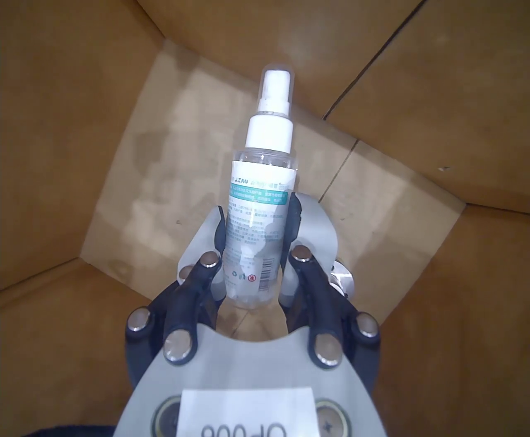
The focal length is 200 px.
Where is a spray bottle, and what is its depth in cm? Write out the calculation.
Location: (263, 170)
Opposite edges: (250, 308), (274, 65)
Apparent size = √((274 - 250)² + (308 - 65)²) = 244 px
Physical size ≈ 14.6 cm
Distance = focal length × physical size / apparent size = 200 × 14.6 / 244 = 12.0 cm
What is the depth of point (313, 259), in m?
0.087
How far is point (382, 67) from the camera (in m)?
0.076
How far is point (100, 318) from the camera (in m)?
0.150
